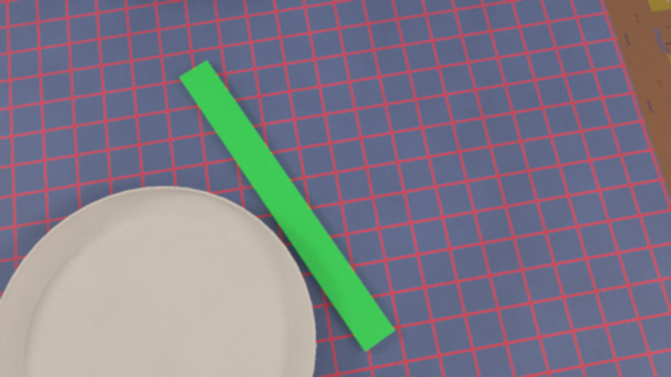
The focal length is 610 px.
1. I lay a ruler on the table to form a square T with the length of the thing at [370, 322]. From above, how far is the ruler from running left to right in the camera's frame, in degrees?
34
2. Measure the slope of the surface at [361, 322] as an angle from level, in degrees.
0
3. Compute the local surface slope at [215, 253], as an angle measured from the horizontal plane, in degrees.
0
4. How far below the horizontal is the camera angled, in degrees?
74
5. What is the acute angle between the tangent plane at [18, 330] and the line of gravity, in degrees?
64
